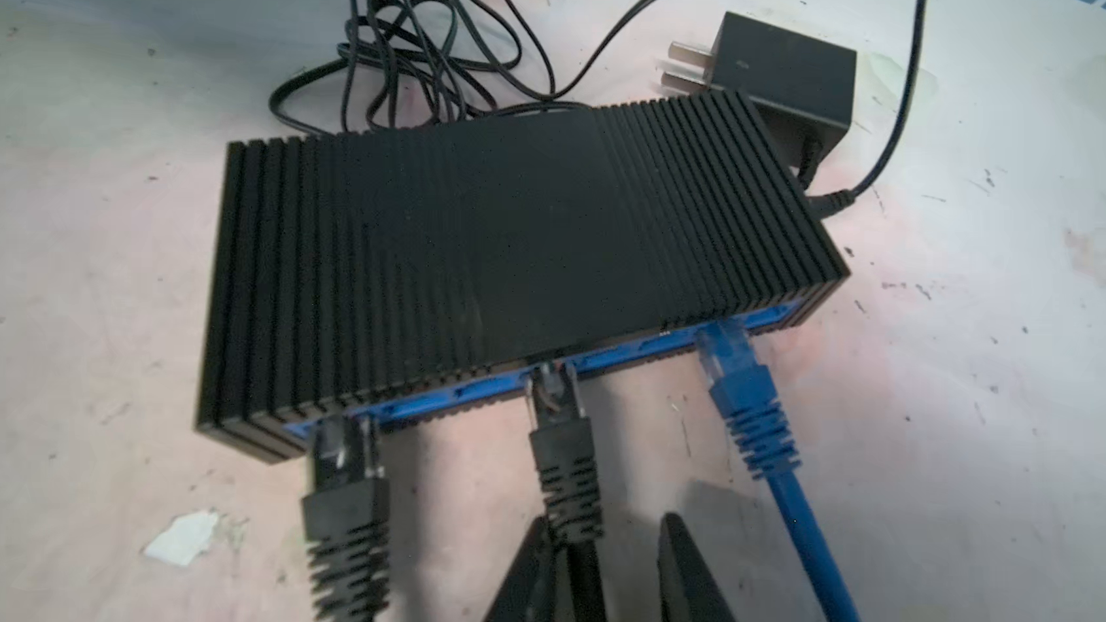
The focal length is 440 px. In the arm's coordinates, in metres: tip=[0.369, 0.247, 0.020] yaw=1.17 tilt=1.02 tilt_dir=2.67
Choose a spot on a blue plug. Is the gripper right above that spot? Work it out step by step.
Blue plug: pixel (746, 399)
Where the gripper would land: (597, 539)
Offset right in the picture: about 0.033 m
Offset up in the picture: about 0.026 m
Picture right, in the arm's axes = (cos(yaw), sin(yaw)) = (cos(1.17), sin(1.17)) = (0.390, 0.921)
Picture up, in the arm's axes = (-sin(yaw), cos(yaw)) = (-0.921, 0.390)
Move = offset right * picture right + offset up * picture up = 0.033 * (0.390, 0.921) + 0.026 * (-0.921, 0.390) = (-0.011, 0.041) m
New position = tip + move = (0.369, 0.247) + (-0.011, 0.041) = (0.358, 0.288) m
Length of the move = sqrt((-0.011)^2 + 0.041^2) = 0.042 m
Lined up (within 0.02 m)? 0.042 >= 0.02, so no
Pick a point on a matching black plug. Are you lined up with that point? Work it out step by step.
Matching black plug: pixel (344, 487)
Where the gripper would land: (597, 539)
Offset right in the picture: about -0.050 m
Offset up in the picture: about 0.007 m
Picture right, in the arm's axes = (cos(yaw), sin(yaw)) = (cos(1.17), sin(1.17)) = (0.390, 0.921)
Picture up, in the arm's axes = (-sin(yaw), cos(yaw)) = (-0.921, 0.390)
Move = offset right * picture right + offset up * picture up = -0.050 * (0.390, 0.921) + 0.007 * (-0.921, 0.390) = (-0.026, -0.043) m
New position = tip + move = (0.369, 0.247) + (-0.026, -0.043) = (0.343, 0.204) m
Length of the move = sqrt((-0.026)^2 + (-0.043)^2) = 0.050 m
Lined up (within 0.02 m)? 0.050 >= 0.02, so no
